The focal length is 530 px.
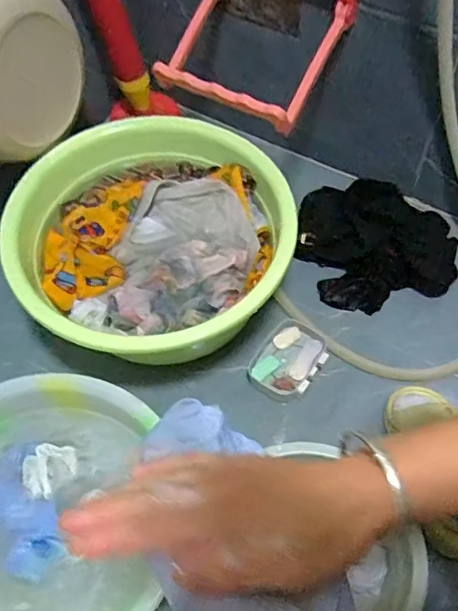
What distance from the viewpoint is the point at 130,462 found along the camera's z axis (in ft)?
2.24

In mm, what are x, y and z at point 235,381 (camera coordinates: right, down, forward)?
(12, 127, 800)

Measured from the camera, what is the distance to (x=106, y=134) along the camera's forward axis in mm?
859

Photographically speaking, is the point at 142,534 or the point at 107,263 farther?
the point at 107,263

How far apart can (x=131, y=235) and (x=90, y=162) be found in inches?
5.13

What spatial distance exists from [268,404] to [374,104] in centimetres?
53.6

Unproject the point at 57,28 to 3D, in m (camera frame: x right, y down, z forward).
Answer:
(-0.225, -0.351, 0.818)

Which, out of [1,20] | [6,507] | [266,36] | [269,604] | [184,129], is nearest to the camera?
[269,604]

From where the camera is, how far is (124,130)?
2.840 ft

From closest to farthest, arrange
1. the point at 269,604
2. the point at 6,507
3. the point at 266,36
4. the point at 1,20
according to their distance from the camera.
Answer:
the point at 269,604, the point at 6,507, the point at 1,20, the point at 266,36

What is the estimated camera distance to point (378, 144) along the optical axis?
99.6cm

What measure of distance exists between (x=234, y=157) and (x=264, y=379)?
35.1 cm

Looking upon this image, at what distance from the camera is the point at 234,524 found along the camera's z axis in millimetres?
235

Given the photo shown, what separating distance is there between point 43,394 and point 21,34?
0.48 meters

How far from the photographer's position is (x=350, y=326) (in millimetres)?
865

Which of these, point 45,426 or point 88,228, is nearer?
point 45,426

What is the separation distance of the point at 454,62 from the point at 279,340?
0.47 m

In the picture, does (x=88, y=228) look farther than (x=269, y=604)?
Yes

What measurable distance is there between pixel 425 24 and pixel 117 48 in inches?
20.31

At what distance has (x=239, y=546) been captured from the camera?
227mm

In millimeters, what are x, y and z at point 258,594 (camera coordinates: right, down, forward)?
(14, 136, 224)

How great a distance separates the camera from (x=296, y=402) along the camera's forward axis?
78.3 centimetres

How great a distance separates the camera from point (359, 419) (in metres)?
0.77
